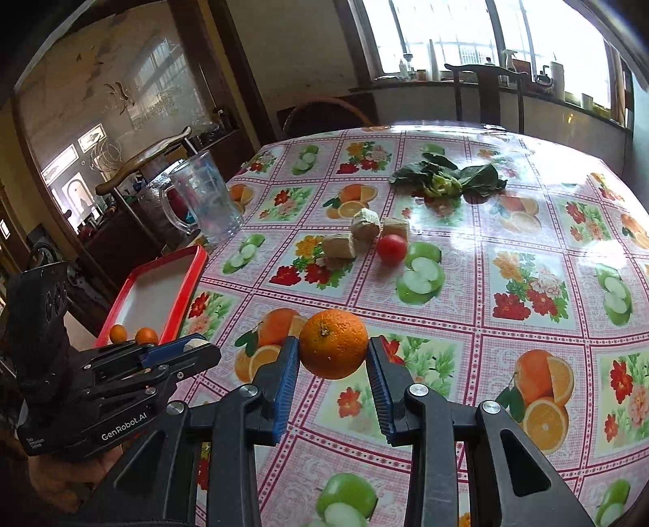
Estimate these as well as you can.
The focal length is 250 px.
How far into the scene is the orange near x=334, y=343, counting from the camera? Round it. Close to 11 centimetres.
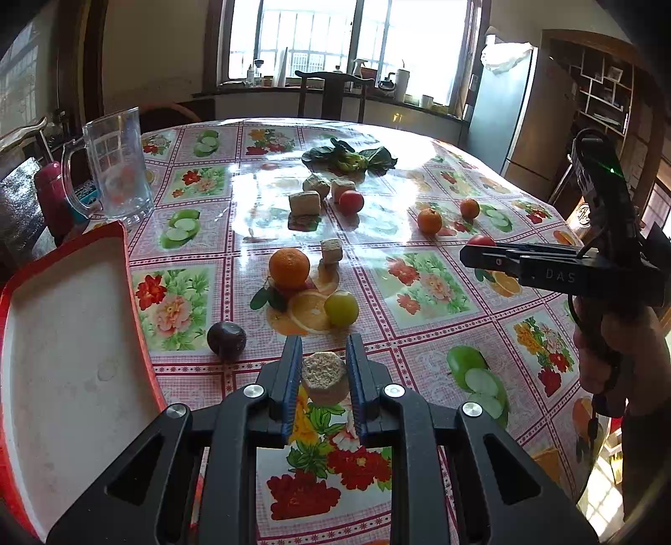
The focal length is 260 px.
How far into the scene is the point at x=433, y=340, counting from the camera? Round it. Close to 20 centimetres.
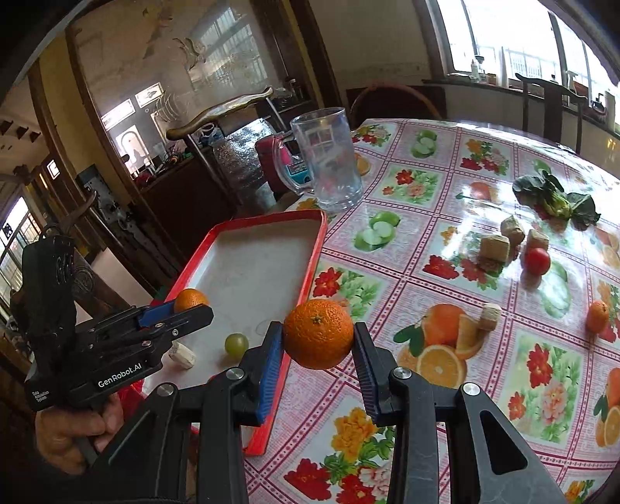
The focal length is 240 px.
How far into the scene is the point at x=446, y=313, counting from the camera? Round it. Close to 20 centimetres.
